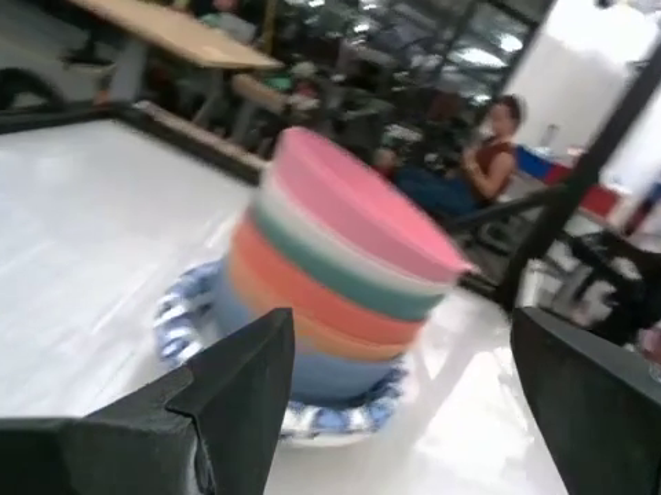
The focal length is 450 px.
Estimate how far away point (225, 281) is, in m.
0.30
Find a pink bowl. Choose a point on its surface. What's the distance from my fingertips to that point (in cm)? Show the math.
Where the fingertips would meet: at (403, 329), depth ≈ 11.0 cm
Pink bowl: at (353, 201), depth ≈ 24.1 cm
Forward = object depth − fingertip depth = 24.1 − 11.0 = 13.1 cm
Right of the fingertips ≈ -1.5 cm
Down from the fingertips ≈ -4.6 cm
Distance = √(forward² + right² + down²) = √(13.1² + (-1.5)² + (-4.6)²) = 14.0 cm
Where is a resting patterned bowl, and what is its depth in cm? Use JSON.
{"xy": [317, 425], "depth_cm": 26.4}
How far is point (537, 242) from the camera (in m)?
0.84
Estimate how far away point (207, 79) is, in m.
2.58
